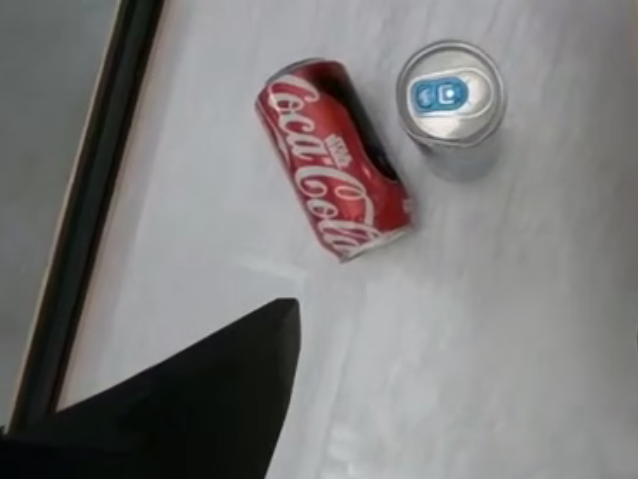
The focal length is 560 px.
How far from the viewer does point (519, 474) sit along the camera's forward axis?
1.223 ft

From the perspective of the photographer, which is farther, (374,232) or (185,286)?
(185,286)

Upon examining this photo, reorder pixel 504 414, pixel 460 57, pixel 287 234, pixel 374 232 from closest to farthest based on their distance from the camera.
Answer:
pixel 460 57
pixel 374 232
pixel 504 414
pixel 287 234

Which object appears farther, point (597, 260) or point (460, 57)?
point (597, 260)

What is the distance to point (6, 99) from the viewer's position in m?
1.519

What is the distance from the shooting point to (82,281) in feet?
1.499

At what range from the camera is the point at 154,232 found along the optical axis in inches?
17.52

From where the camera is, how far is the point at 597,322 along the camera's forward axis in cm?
35.6

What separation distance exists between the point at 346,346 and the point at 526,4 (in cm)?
27.2

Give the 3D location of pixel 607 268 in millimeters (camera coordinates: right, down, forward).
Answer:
(195, 20, 353)

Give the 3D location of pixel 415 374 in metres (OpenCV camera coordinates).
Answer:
(0.069, 0.095, 0.392)

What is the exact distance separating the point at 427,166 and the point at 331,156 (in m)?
0.083

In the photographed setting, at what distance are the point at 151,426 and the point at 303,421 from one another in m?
0.368

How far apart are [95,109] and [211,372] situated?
1.343ft

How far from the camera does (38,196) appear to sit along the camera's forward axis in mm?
1500

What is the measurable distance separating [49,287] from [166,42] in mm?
204

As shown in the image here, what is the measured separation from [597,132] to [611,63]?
4.8 centimetres

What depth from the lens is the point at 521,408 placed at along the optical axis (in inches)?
14.62

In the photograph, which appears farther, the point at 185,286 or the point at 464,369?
the point at 185,286

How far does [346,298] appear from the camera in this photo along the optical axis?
0.405m

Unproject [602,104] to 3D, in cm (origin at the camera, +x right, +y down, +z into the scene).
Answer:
(19.2, -9.2, 35.2)

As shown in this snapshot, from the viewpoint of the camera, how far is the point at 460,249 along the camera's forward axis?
38.1 centimetres

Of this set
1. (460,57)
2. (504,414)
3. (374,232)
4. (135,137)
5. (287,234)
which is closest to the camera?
(460,57)
